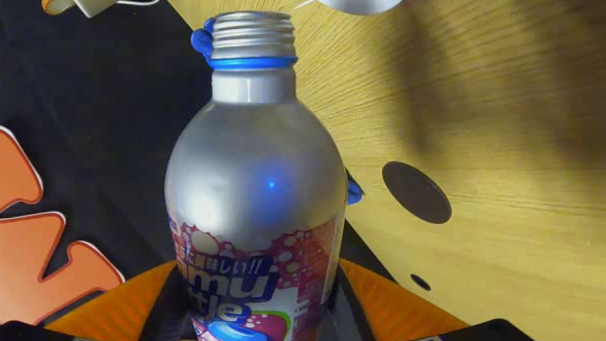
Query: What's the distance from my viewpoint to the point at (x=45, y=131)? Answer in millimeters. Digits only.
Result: 413
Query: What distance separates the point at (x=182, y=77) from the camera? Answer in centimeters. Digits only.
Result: 51.4
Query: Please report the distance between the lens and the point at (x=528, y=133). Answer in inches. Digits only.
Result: 6.2
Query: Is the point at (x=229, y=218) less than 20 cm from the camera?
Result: yes
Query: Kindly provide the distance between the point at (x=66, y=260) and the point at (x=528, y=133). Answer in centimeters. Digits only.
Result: 58.5
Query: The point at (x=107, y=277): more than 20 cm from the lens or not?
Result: yes
